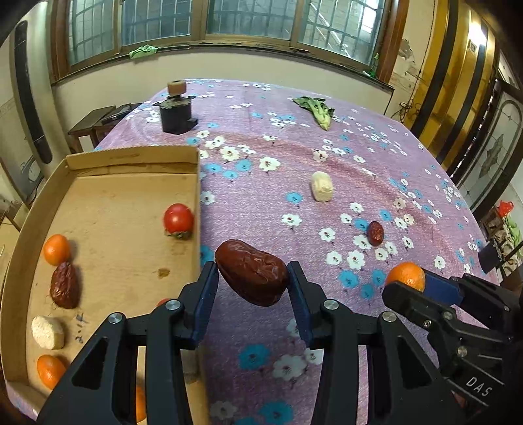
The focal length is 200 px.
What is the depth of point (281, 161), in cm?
27.1
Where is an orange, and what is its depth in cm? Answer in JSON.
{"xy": [409, 273], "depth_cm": 9.4}
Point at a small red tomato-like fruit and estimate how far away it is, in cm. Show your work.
Location: (178, 219)
Edges: (178, 203), (178, 238)
Size in the image = 238 - 203 = 35 px
True size ≈ 3.2 cm
Distance from the camera = focal length · true size / size in the image = 200 · 3.2 / 35 = 18.3 cm
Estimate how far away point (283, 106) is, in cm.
45.3
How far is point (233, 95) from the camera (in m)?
0.469
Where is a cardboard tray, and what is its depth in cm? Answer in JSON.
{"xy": [108, 201], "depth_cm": 19.4}
